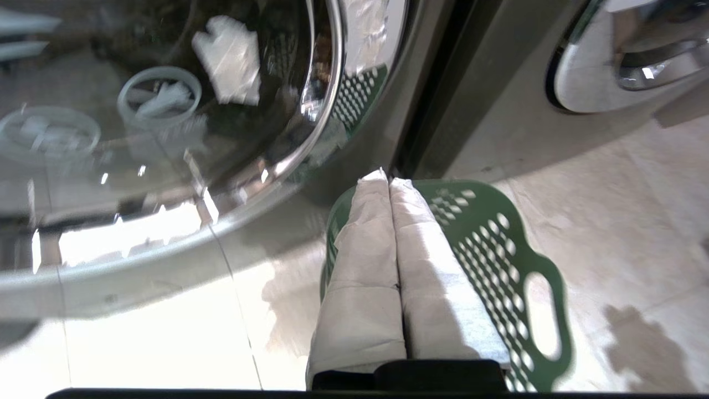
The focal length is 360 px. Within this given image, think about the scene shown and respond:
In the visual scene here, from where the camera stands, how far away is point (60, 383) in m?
0.693

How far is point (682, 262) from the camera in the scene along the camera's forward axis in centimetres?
84.6

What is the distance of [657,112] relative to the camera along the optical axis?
2.933 feet

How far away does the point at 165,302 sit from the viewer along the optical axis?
771mm

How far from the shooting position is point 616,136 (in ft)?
2.994

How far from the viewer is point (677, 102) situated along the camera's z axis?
829 mm
